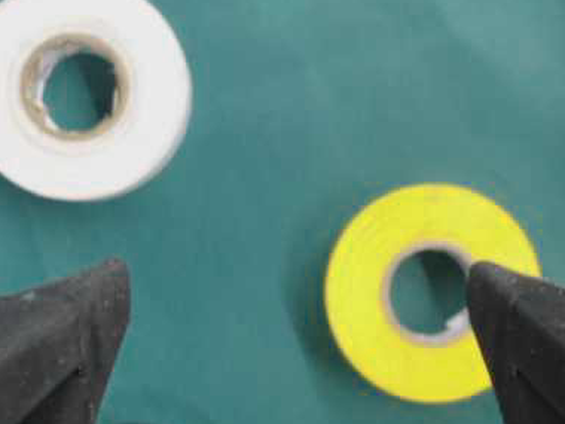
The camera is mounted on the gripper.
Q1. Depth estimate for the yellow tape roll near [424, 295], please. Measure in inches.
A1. 13.4 in.

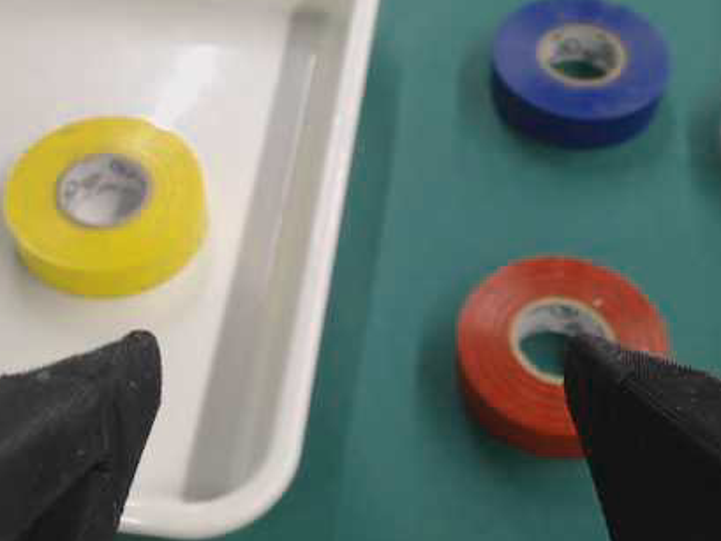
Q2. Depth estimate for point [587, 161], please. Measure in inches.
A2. 18.4 in.

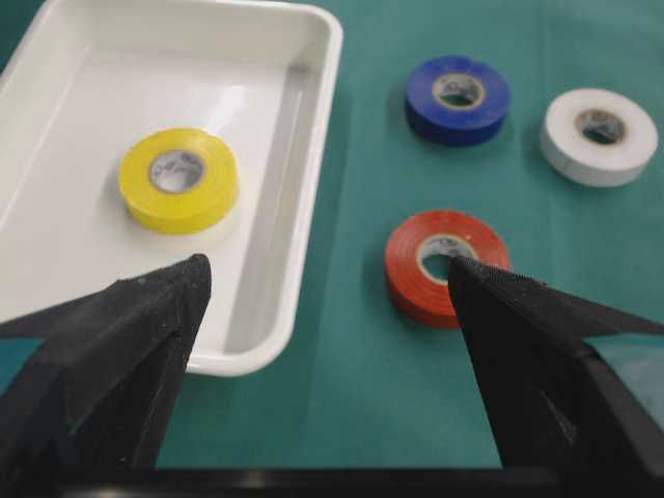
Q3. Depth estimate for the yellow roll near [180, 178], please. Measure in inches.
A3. 17.3 in.

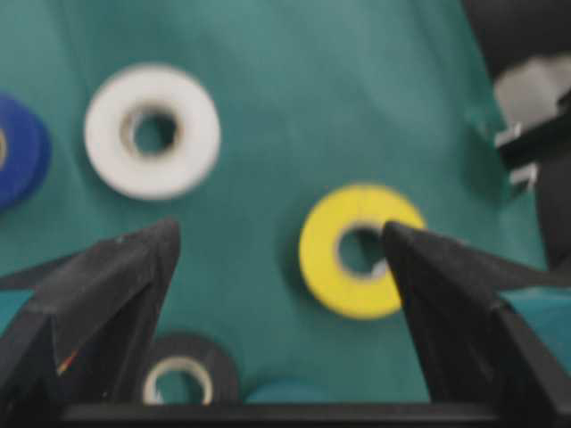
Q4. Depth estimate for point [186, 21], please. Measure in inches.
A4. 14.1 in.

